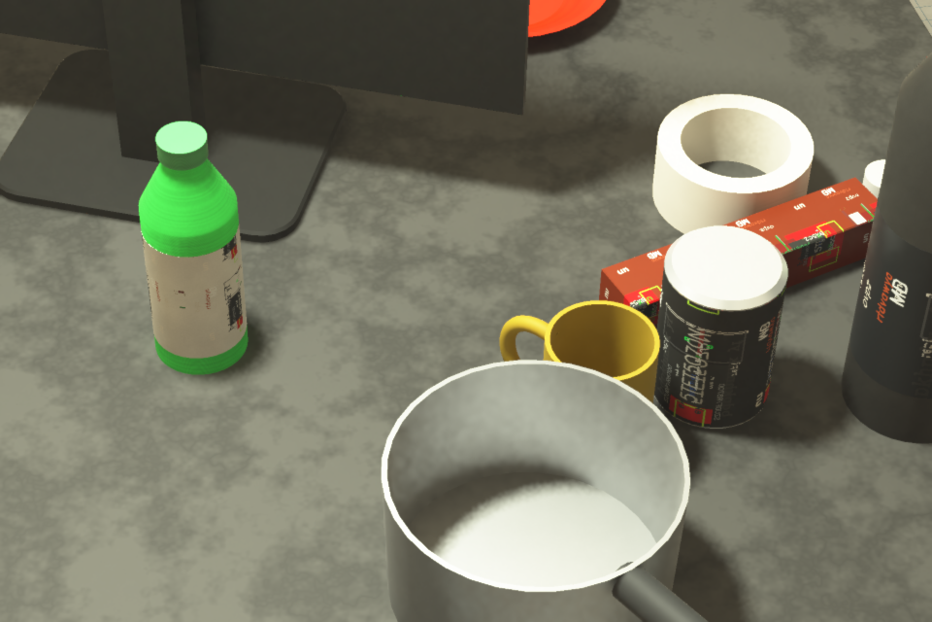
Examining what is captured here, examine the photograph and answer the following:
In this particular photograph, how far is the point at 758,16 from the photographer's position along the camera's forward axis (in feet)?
5.33

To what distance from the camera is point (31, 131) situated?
1.49m

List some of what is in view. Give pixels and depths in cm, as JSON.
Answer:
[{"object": "pot", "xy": [534, 501], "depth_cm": 125.8}, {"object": "can", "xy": [718, 326], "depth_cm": 124.2}]

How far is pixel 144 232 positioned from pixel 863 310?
43.8 cm

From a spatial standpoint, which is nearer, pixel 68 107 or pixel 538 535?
pixel 538 535

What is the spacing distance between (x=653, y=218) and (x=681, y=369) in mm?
198

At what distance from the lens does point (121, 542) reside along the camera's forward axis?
4.051 feet

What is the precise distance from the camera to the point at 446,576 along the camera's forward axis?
1109 millimetres

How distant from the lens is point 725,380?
127.3cm

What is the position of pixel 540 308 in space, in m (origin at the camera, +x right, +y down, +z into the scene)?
(0.049, -0.002, 1.384)

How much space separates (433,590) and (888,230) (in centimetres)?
33.9

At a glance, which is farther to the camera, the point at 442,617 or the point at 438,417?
the point at 438,417

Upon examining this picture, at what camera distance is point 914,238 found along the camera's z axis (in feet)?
3.93

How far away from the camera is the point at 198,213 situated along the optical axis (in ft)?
4.10

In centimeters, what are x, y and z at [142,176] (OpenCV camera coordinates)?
(-22.5, -9.3, 145.9)

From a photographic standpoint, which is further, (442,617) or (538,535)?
(538,535)

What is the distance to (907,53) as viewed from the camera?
1591 millimetres

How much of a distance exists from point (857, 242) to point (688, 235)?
185 millimetres
